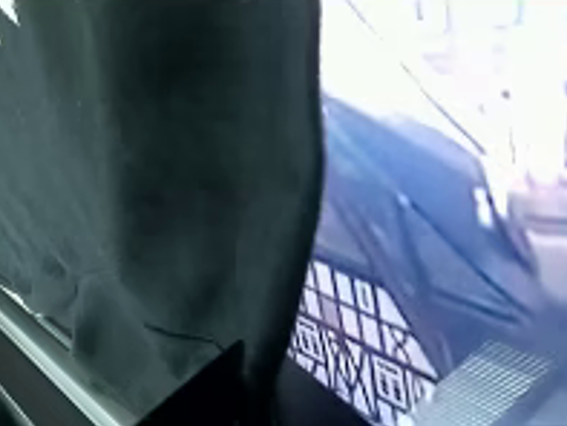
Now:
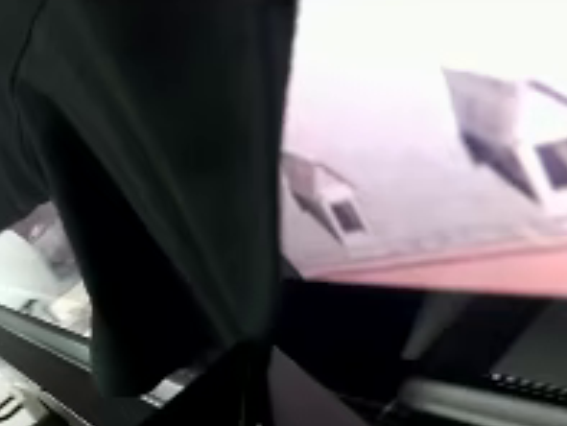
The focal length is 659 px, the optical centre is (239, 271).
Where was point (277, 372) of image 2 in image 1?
on the gripper
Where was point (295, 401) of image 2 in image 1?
on the gripper
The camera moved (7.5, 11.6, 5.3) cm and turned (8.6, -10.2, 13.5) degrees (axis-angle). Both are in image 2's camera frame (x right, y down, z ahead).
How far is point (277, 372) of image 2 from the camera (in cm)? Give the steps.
Match in image 1: it moves with the camera, so can't triangulate
Depth by eye ≈ 14.3 cm
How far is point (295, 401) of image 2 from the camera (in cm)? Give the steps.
Match in image 1: it moves with the camera, so can't triangulate
Depth by eye ≈ 12.7 cm
